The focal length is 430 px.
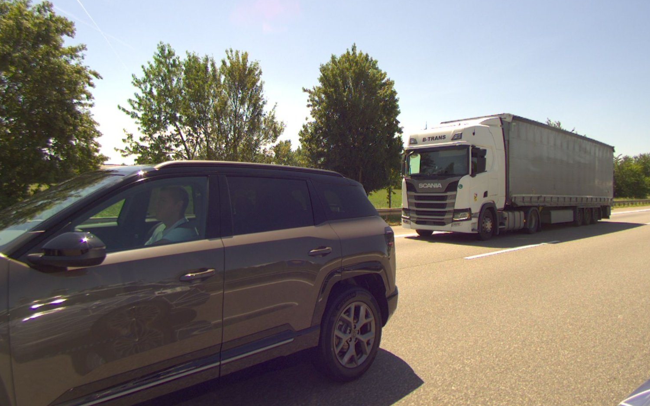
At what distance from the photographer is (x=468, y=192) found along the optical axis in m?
13.3

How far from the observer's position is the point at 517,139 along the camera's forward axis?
15265 mm

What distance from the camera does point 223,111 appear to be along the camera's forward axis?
19.1m

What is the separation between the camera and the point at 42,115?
553 inches

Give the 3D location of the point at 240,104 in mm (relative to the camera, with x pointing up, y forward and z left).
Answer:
(4832, 21529, 4302)

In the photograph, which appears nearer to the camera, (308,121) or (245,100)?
(245,100)

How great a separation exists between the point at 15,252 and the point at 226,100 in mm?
21910

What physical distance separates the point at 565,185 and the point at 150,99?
61.0 feet

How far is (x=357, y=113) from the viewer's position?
982 inches

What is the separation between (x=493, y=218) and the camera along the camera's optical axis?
14.2m

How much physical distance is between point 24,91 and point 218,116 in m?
7.44

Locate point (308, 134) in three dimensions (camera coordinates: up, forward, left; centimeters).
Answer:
(404, 2631, 109)

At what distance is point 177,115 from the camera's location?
1897 centimetres

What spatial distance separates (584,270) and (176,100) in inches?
636

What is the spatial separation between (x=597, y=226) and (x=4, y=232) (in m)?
21.9

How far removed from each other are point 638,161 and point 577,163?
2464 inches

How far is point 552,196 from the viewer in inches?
695

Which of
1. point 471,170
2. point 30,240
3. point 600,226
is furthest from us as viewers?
point 600,226

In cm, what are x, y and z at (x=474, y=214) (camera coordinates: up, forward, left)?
(-33, 1323, -441)

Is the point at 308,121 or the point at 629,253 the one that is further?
the point at 308,121

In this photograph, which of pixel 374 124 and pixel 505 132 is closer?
pixel 505 132

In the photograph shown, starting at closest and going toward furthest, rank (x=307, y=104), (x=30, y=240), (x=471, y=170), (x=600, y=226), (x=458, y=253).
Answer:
(x=30, y=240) < (x=458, y=253) < (x=471, y=170) < (x=600, y=226) < (x=307, y=104)

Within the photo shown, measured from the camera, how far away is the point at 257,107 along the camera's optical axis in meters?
20.9
